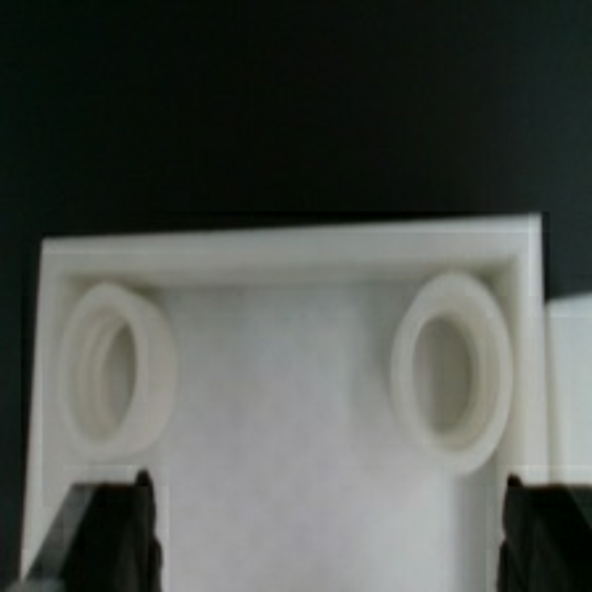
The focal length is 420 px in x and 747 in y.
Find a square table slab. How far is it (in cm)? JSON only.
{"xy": [292, 318], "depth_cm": 16.0}
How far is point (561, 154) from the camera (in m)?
0.153
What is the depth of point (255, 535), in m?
0.156
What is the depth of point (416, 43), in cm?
16.4
